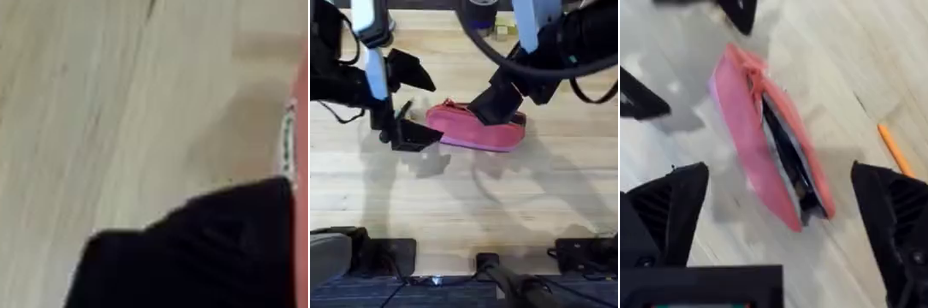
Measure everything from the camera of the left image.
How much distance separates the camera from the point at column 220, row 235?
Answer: About 13.8 cm
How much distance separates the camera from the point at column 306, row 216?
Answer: About 25.8 cm
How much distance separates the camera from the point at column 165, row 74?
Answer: About 36.1 cm
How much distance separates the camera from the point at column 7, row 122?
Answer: About 37.3 cm
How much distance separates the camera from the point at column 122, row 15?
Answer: About 37.5 cm
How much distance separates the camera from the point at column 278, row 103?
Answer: About 34.4 cm
